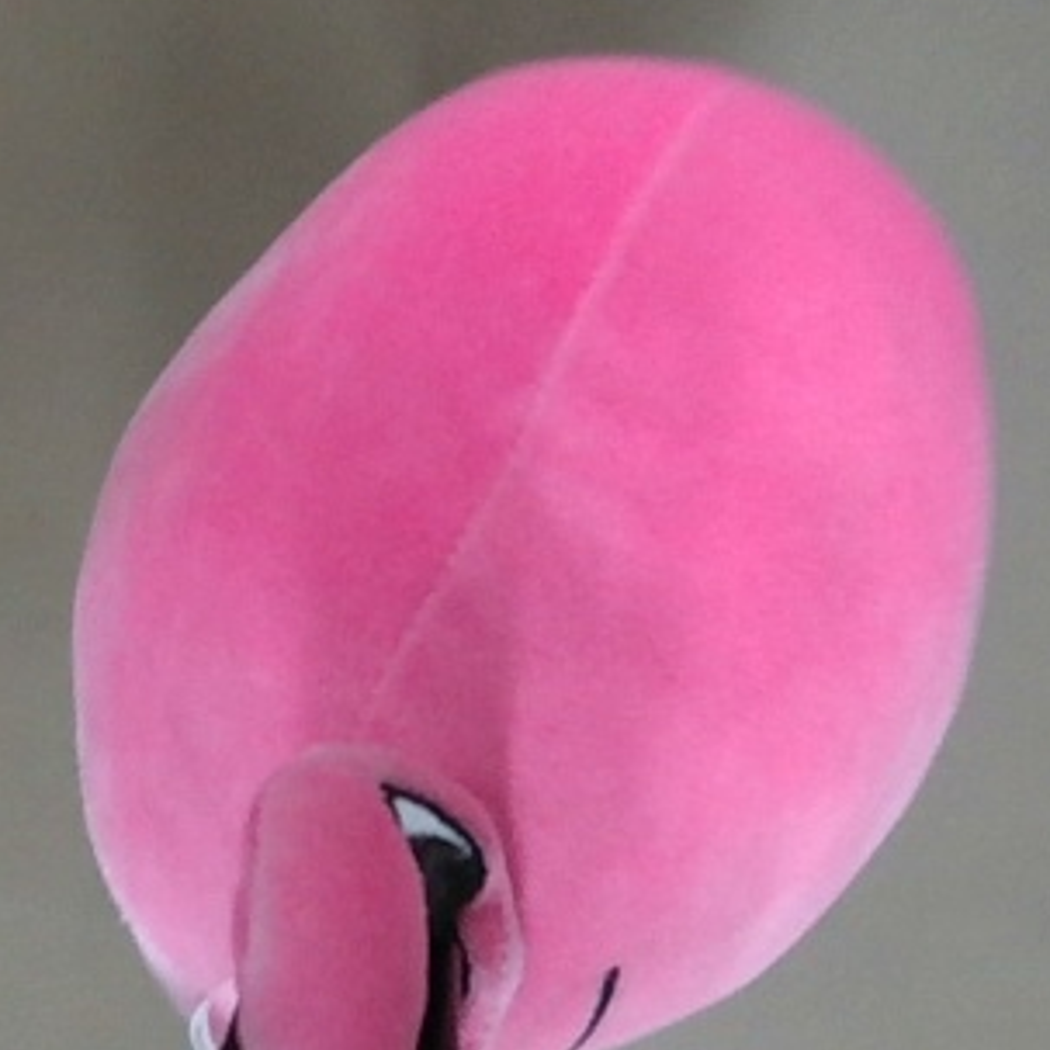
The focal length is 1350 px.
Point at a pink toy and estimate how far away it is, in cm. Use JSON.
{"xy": [549, 518], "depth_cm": 15.8}
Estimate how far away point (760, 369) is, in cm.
17.3
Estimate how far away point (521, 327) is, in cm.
16.5
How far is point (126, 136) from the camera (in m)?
0.537
